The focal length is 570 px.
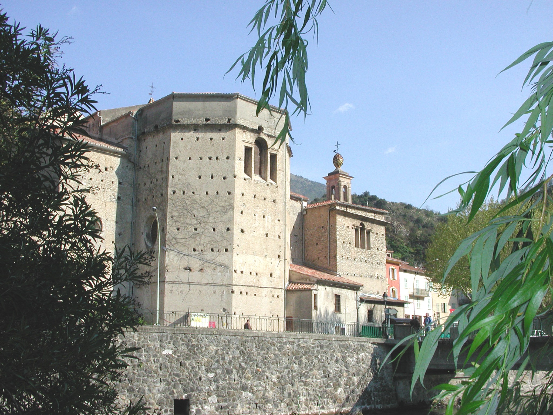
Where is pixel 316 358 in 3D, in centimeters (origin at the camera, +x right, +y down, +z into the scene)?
(154, 585, 2188)

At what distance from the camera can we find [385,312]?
27.1 meters

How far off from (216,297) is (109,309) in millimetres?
14879

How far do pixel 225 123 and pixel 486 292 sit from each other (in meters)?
22.8

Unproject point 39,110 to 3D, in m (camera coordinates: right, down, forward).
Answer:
(-3.93, -1.60, 9.36)

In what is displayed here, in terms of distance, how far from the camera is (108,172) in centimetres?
2553

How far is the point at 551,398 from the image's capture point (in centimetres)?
491

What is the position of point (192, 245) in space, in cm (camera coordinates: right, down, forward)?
(-362, 163, 2433)

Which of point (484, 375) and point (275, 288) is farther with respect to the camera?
point (275, 288)

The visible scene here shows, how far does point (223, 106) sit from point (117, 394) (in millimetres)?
17997

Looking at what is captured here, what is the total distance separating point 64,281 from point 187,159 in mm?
17273

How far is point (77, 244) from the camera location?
9133 mm

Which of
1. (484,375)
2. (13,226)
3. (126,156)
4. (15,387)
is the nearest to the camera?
(484,375)

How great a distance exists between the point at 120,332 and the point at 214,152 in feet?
54.6

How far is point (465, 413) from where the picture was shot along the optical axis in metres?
3.18

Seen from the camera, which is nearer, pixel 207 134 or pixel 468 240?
pixel 468 240

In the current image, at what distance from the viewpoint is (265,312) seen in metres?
24.9

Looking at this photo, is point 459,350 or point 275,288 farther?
point 275,288

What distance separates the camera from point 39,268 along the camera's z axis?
827 centimetres

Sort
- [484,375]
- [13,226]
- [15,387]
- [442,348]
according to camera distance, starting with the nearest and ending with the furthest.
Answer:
[484,375] → [15,387] → [13,226] → [442,348]

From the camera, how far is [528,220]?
386cm

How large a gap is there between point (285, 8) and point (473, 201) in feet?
9.15

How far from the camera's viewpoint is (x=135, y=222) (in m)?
26.2
